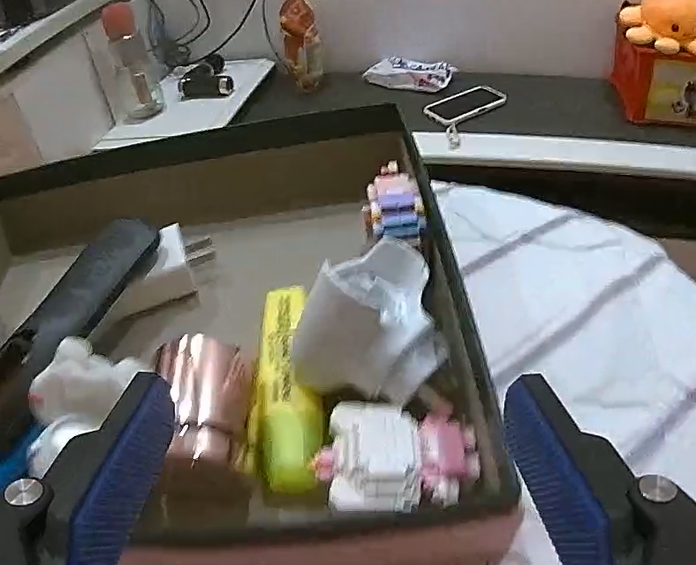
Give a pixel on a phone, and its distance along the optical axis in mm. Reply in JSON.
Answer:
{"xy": [466, 103], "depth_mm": 987}

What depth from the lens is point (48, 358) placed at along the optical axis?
0.695 ft

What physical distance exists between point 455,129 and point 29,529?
95.0 centimetres

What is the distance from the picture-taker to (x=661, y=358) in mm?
211

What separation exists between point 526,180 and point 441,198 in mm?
617

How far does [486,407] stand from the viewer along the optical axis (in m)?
0.16

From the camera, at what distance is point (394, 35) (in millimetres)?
1086

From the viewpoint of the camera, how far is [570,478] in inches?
2.89

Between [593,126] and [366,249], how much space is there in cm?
80.4

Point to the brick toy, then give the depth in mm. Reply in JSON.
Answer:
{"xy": [391, 455], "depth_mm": 172}

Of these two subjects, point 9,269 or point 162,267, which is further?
point 9,269

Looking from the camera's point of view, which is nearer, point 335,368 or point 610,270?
point 335,368

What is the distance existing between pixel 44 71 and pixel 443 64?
806 mm

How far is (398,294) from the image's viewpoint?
0.667ft

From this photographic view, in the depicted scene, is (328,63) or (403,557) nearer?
(403,557)

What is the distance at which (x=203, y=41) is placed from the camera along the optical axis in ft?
3.80

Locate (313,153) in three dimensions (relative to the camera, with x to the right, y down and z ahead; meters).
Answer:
(-0.020, -0.073, 0.302)

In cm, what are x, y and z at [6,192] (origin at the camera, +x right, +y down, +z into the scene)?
(-22.2, -5.5, 30.1)

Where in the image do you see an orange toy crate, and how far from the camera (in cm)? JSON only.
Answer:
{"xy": [692, 79], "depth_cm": 79.4}

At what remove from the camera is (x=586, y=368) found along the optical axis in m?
0.22
